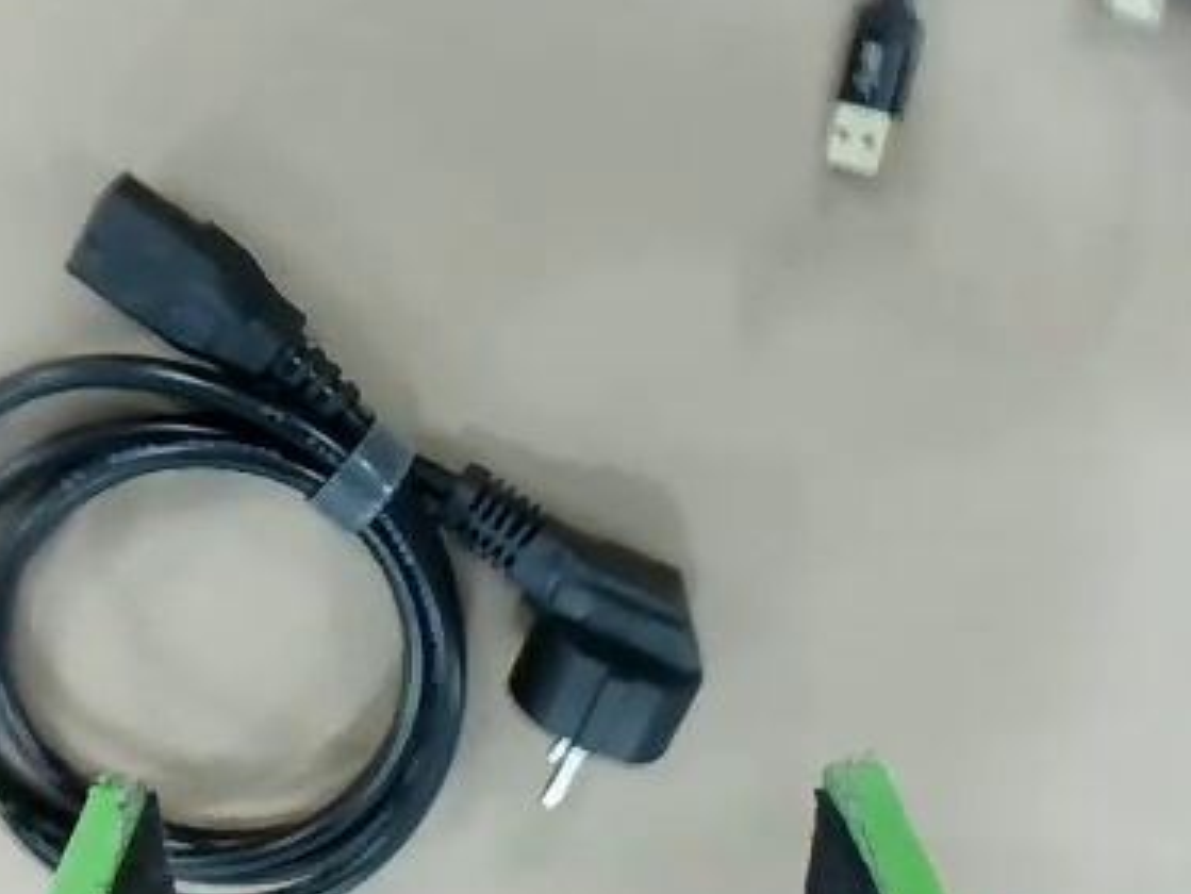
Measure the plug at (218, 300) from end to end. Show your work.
Actual size ~ 4.5 cm
Endpoints: (91, 219), (295, 350)
Size in pixels = sqrt((295 - 91)**2 + (350 - 219)**2) = 242 px
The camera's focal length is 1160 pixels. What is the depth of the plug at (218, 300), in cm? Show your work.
Depth = focal length * actual size / size in pixels = 1160 * 4.5 / 242 = 21.6 cm
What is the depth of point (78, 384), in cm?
21.3
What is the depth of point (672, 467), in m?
0.242
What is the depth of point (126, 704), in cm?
24.9
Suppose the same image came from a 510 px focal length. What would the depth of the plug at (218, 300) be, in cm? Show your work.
Depth = focal length * actual size / size in pixels = 510 * 4.5 / 242 = 9.5 cm
